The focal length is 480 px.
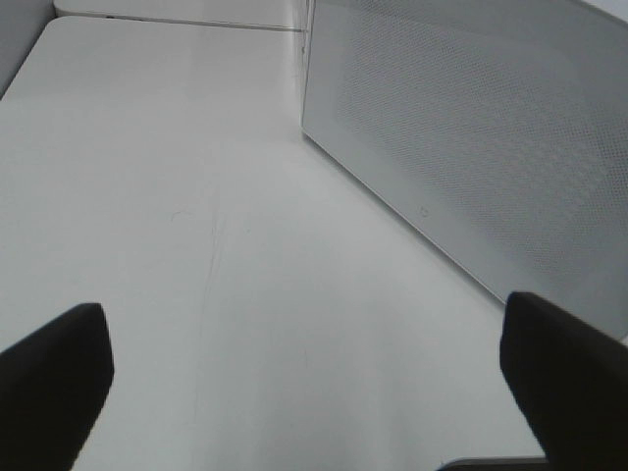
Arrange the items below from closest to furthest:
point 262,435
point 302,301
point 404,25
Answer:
point 262,435
point 404,25
point 302,301

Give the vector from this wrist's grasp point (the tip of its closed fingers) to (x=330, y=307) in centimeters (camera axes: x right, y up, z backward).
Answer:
(1.5, -4.8, -29.3)

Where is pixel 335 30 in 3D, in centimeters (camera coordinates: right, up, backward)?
(2.1, 16.5, -43.9)

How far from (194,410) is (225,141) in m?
0.293

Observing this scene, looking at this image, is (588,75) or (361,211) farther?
(361,211)

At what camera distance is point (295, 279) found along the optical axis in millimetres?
430

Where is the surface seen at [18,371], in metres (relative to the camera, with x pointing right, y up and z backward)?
(-0.052, -0.028, -0.086)

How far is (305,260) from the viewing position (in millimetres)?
444

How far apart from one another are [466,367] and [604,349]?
321 millimetres

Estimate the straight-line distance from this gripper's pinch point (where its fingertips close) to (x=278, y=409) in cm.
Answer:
26.0

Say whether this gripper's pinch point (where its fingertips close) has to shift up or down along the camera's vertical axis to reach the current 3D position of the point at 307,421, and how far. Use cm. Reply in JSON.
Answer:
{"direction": "down", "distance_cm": 11.8}

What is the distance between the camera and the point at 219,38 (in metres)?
0.681

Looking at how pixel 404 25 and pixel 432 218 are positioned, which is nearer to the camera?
pixel 404 25

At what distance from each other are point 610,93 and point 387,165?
0.210 metres

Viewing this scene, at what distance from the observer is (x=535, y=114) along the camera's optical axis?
0.325 meters

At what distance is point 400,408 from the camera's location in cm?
36.2

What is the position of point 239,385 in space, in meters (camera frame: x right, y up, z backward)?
(-0.054, -0.128, -0.364)

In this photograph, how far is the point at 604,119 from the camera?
291mm

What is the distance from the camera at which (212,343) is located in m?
0.384

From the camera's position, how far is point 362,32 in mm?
414

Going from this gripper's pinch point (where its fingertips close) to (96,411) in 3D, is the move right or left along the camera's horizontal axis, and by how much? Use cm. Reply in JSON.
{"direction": "left", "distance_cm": 5.0}

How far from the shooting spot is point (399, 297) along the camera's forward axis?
0.425 metres

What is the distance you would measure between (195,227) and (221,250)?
0.038 m

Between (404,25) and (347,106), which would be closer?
(404,25)

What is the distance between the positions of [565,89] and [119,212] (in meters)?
0.385

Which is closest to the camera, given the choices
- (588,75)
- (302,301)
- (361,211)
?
(588,75)

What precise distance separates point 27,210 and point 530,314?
47.1 cm
